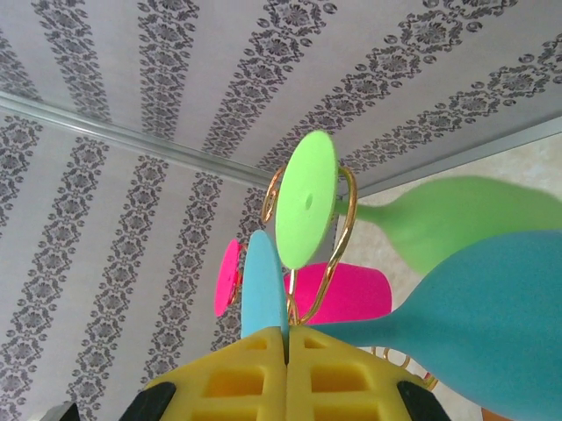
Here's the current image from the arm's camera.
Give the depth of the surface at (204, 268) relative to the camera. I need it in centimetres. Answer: 82.6 cm
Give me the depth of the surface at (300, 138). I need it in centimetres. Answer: 66.5 cm
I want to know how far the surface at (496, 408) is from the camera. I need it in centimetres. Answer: 12.6 cm
